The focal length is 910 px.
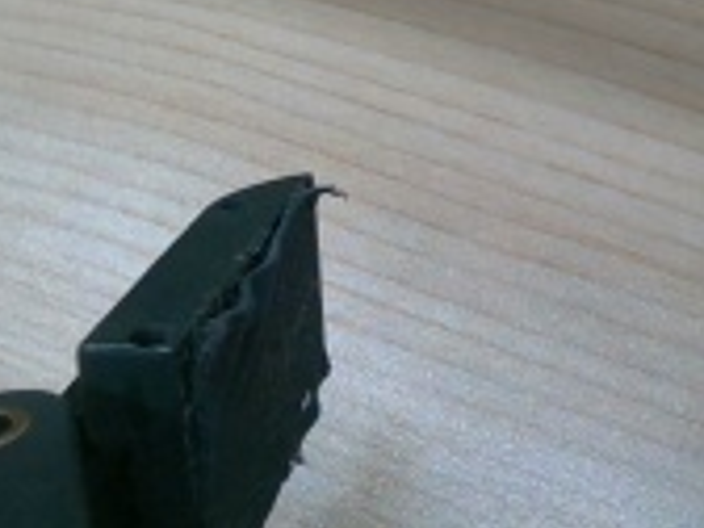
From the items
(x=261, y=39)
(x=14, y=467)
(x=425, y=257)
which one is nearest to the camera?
(x=14, y=467)

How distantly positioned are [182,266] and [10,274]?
0.074 meters

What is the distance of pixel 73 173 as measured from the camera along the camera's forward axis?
15.3cm

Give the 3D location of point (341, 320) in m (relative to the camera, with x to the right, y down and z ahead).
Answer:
(-0.001, 0.008, 0.132)

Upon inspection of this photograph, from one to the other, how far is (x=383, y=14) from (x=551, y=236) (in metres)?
0.055

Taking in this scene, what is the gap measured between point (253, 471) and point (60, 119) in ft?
0.317

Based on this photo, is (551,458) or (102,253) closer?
(551,458)

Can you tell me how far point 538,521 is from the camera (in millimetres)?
113

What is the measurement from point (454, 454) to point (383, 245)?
0.110 feet

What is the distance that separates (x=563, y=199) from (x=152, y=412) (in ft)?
0.270

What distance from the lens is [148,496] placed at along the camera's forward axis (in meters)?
0.072

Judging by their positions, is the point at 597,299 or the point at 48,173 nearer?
the point at 597,299

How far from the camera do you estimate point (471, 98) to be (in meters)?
0.148

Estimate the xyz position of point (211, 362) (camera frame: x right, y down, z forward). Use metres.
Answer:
(-0.010, 0.007, 0.072)

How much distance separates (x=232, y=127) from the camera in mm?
153

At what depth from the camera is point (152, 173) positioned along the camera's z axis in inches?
5.93

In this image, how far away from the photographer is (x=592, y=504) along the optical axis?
0.369 feet

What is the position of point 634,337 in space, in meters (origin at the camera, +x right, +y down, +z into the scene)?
(0.039, 0.010, 0.122)

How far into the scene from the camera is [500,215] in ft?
0.446

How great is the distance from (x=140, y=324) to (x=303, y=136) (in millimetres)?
82

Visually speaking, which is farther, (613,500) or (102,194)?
(102,194)

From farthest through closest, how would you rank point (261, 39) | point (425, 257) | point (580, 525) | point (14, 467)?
point (261, 39)
point (425, 257)
point (580, 525)
point (14, 467)

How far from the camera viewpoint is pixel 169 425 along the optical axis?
70 mm
